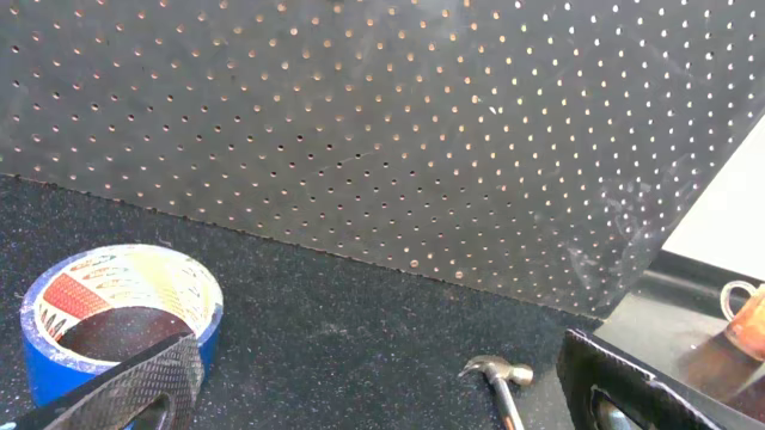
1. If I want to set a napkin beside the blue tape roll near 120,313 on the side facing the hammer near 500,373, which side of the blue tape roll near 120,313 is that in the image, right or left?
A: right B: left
A
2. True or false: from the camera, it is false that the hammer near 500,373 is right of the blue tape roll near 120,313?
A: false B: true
A
